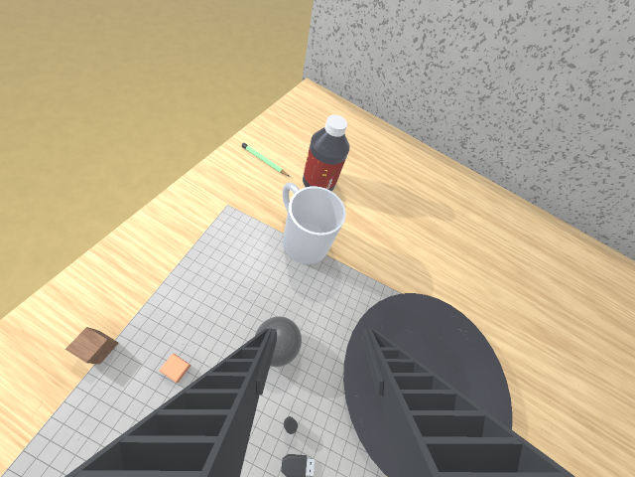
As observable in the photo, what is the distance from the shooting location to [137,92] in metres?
1.74

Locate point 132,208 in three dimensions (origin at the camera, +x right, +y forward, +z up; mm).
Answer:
(-952, 1362, 156)

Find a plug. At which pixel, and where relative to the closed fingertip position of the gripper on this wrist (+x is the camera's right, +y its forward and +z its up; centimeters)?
[298, 465], offset (-2.2, 14.8, -19.3)

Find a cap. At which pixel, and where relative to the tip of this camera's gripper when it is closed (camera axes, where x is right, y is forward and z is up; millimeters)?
[290, 425], offset (-31, 152, -154)

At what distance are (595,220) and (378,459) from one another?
2.029 ft

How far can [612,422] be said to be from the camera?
382mm

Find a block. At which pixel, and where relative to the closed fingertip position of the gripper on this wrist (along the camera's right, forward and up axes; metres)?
[175,368], offset (-0.162, 0.164, -0.097)

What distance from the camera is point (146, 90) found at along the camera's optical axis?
1767mm

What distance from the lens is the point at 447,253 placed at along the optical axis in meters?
0.47

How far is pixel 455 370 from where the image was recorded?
0.37 metres

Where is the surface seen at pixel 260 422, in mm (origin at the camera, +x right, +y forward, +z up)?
(-65, 301, -209)

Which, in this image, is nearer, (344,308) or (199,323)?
(199,323)

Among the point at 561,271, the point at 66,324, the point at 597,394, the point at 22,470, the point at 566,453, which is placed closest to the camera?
the point at 22,470

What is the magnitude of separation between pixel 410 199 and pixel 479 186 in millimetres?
183

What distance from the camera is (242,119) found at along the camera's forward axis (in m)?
1.82

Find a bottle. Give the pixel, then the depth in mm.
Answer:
[326,154], 394 mm

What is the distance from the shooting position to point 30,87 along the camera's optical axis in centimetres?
159.2

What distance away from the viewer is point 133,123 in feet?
5.31

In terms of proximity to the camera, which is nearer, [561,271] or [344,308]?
[344,308]

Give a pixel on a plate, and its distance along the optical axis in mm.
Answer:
(433, 347), 377 mm

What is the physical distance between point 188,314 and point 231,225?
0.14 m

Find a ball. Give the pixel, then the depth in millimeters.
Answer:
(285, 340), 294 millimeters

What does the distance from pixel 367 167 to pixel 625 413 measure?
0.55 m
